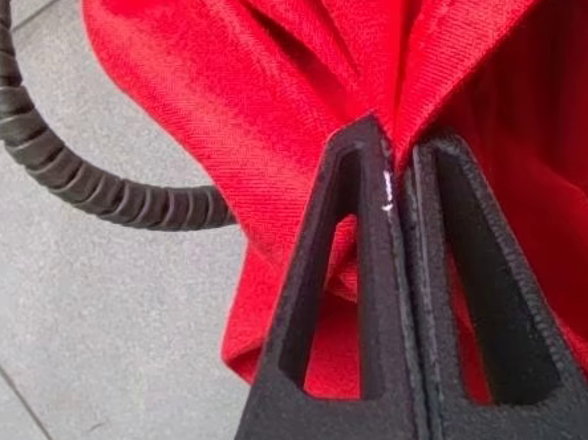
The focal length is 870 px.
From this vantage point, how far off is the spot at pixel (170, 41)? Roughly 0.154 m
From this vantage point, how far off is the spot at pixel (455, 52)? Roughly 0.115 m
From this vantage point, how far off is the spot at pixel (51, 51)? Roughly 0.651 m
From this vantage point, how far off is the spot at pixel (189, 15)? Roughly 0.151 m
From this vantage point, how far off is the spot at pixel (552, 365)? Roughly 0.088 m
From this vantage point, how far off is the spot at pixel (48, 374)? Roughly 0.773 m
